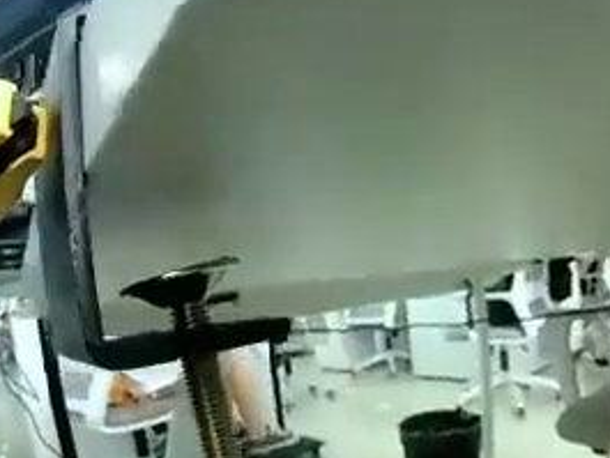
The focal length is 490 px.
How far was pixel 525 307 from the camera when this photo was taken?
2240mm

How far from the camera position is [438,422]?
1.436 meters

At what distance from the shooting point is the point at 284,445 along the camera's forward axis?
6.191 ft

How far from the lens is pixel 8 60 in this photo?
0.876 meters

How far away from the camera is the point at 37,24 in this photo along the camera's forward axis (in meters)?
0.806

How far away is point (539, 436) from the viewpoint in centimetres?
174.1

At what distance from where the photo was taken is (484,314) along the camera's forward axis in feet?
3.565

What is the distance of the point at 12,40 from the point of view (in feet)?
2.725

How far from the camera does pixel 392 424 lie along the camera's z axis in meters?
2.305
